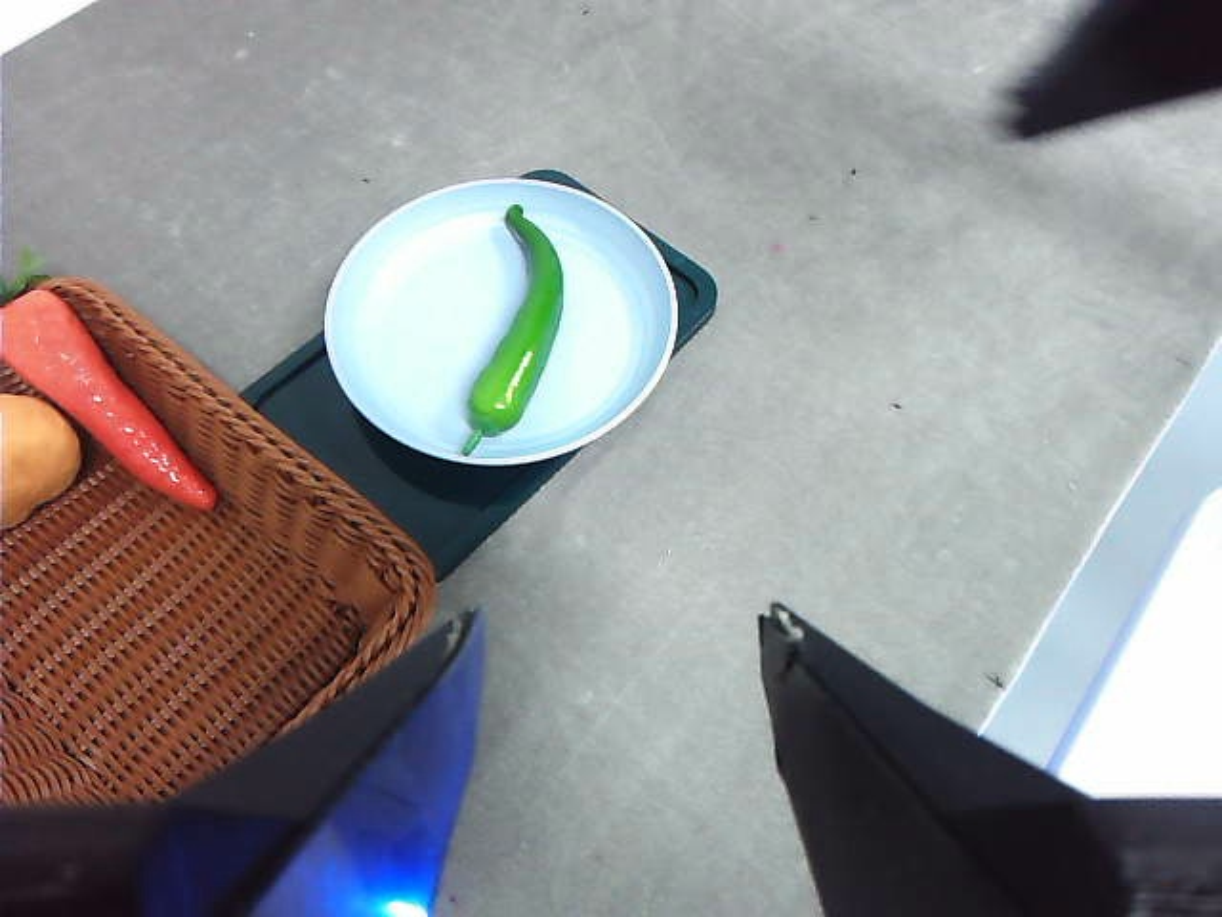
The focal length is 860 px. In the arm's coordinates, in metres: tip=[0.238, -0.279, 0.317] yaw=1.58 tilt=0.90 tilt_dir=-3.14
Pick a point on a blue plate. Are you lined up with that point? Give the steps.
Blue plate: at (411, 354)
Spot straight below the gripper: (625, 862)
Offset right in the picture ≈ -0.124 m
Offset up in the picture ≈ 0.267 m
Picture right, in the arm's axes = (cos(yaw), sin(yaw)) = (cos(1.58), sin(1.58)) = (-0.009, 1.000)
Picture up, in the arm's axes = (-sin(yaw), cos(yaw)) = (-1.000, -0.009)
Move = offset right · picture right + offset up · picture up = -0.124 · (-0.009, 1.000) + 0.267 · (-1.000, -0.009) = (-0.266, -0.126) m
New position = tip + move = (0.238, -0.279) + (-0.266, -0.126) = (-0.028, -0.405) m
Distance to move = √((-0.266)² + (-0.126)²) = 0.294 m
Lined up (within 0.02 m)? 0.294 ≥ 0.02, so no
